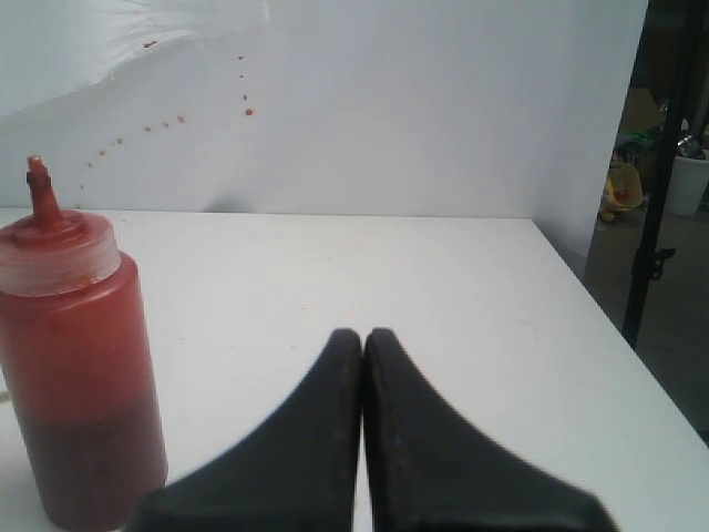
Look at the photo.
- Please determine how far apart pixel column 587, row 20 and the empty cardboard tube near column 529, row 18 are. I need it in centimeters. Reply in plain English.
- I don't see any empty cardboard tube in this image.
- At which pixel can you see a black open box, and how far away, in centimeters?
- I can't see the black open box here.
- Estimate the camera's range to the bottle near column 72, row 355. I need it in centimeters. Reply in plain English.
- The bottle near column 72, row 355 has a depth from the camera of 26.3cm.
